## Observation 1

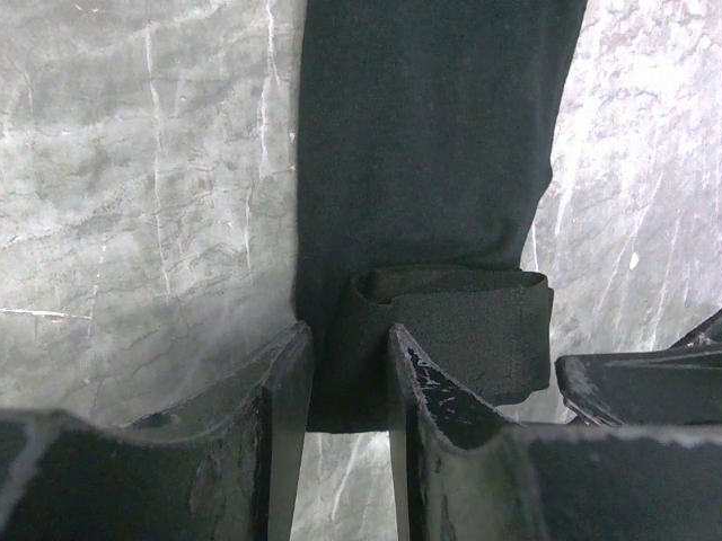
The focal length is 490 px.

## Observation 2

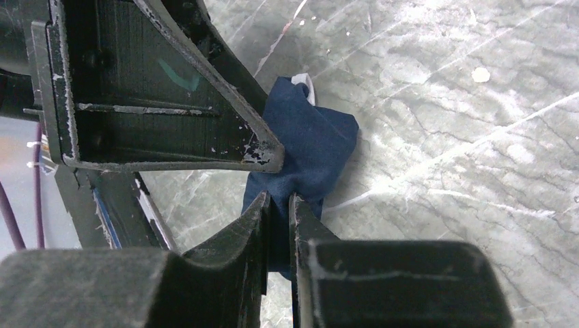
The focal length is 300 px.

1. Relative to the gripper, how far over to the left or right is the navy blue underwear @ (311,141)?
right: 1.4 cm
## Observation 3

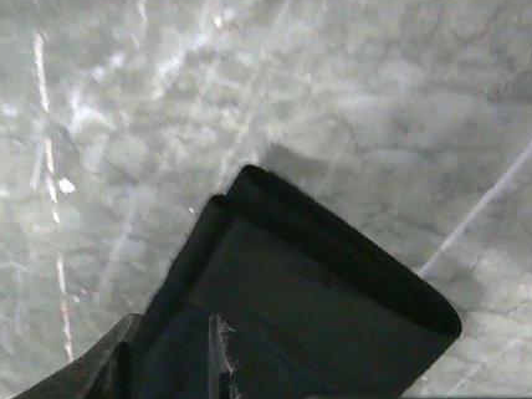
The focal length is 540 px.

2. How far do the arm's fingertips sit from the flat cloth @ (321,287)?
6.5 cm
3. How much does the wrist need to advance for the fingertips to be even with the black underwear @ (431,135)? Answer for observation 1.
5.8 cm
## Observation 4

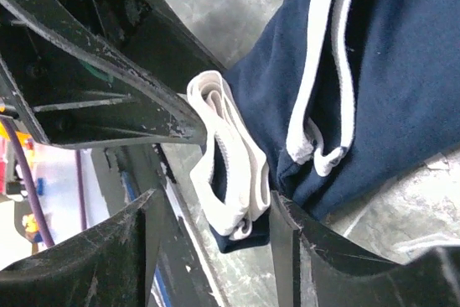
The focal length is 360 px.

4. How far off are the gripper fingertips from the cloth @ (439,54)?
9.3 cm
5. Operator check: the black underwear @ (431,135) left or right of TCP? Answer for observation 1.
right
